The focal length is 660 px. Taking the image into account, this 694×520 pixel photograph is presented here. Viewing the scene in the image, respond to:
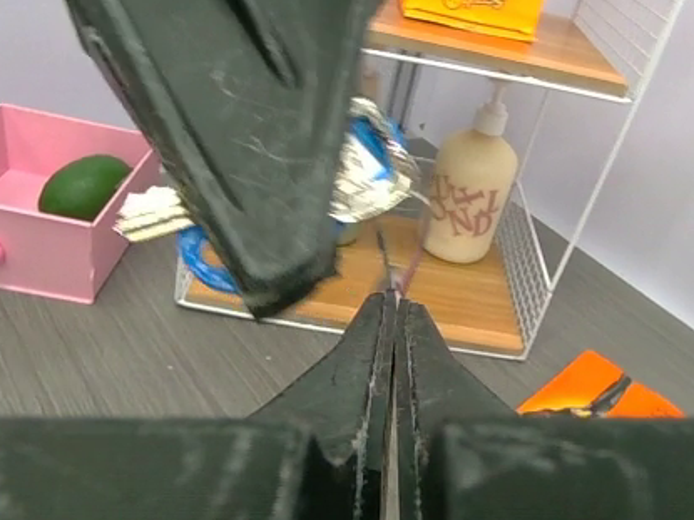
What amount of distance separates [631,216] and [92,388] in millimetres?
563

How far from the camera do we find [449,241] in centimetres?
63.3

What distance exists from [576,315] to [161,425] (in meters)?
0.647

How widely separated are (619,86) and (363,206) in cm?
37.9

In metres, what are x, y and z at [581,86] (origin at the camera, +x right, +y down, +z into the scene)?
(0.162, -0.120, 0.436)

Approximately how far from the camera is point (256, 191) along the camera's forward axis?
4.30 inches

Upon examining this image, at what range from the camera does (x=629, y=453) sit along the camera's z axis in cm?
3.2

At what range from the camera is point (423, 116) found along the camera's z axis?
94.6cm

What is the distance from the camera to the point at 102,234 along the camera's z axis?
20.64 inches

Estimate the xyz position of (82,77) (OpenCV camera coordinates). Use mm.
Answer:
(-259, -180, 662)

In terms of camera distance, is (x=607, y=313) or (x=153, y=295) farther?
(x=607, y=313)

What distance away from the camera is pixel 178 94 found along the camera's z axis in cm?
11.2

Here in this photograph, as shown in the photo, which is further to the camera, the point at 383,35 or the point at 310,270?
the point at 383,35

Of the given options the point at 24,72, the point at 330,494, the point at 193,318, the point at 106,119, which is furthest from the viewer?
the point at 106,119

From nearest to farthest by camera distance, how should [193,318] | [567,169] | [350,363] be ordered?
[350,363] → [193,318] → [567,169]

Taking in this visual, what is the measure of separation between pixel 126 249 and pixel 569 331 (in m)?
0.412

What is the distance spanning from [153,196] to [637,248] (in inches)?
27.21

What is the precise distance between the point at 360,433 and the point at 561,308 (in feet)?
1.984

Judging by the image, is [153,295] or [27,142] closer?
[153,295]

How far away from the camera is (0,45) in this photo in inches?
23.90

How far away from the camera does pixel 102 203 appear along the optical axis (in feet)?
1.834

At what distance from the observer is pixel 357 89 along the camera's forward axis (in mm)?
119

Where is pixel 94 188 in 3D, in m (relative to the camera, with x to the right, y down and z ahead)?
(-0.208, -0.060, 0.560)
